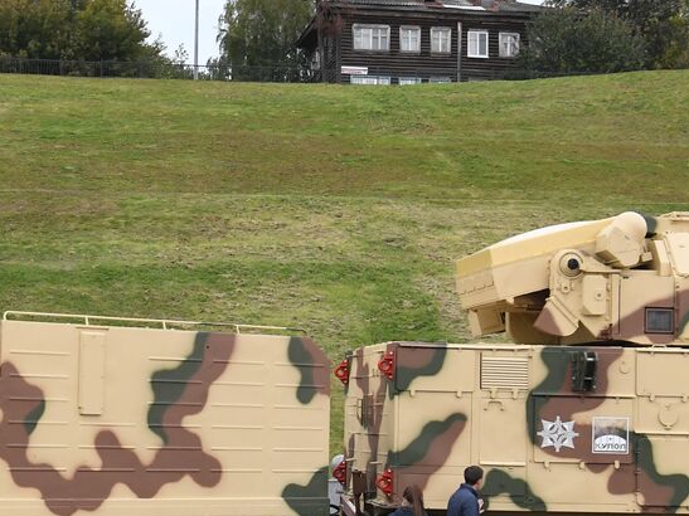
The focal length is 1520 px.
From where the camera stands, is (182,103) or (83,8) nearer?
(182,103)

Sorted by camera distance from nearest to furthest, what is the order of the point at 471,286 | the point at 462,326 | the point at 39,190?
the point at 471,286
the point at 462,326
the point at 39,190

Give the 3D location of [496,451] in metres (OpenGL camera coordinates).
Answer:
(1.49, -1.91, -15.17)

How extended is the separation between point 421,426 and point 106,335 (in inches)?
135

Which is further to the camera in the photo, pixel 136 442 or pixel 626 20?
pixel 626 20

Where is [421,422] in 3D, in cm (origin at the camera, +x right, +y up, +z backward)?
(75, -161, -1504)

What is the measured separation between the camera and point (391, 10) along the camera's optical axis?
245 feet

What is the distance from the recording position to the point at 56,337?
13.2m

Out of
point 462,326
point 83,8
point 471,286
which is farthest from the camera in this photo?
point 83,8

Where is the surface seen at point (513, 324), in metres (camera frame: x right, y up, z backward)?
(1.90, -0.76, -17.57)

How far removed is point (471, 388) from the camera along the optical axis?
15228 millimetres

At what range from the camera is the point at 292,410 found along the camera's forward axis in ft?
46.8

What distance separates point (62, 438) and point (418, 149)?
29.2 metres

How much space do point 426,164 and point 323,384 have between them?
83.8ft

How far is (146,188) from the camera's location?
35.1m

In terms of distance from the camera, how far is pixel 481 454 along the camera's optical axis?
49.6 feet

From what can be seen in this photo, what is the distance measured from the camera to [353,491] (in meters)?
16.1

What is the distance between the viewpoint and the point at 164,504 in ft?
44.3

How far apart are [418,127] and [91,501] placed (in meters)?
32.8

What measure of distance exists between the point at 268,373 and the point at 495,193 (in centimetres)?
2274

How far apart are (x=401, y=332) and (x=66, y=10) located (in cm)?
4711

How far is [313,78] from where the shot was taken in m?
75.3

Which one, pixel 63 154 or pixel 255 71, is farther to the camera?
pixel 255 71
